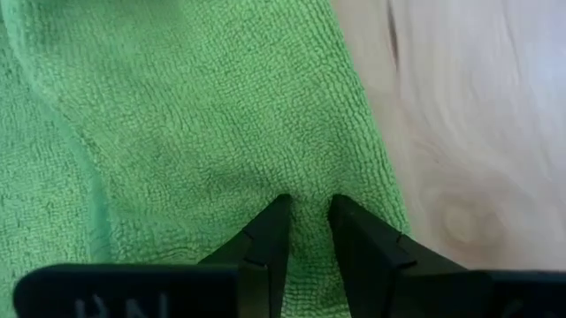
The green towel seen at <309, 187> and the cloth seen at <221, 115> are 4.3 centimetres apart.
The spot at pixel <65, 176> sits 11.1 centimetres from the camera.
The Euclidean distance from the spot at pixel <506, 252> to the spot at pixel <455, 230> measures 1.8 centimetres.
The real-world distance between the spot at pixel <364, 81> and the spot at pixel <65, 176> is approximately 12.0 centimetres.
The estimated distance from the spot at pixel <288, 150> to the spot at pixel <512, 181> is 7.9 centimetres.
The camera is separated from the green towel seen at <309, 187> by 10.6 centimetres.
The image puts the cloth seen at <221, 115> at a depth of 10.8 centimetres.
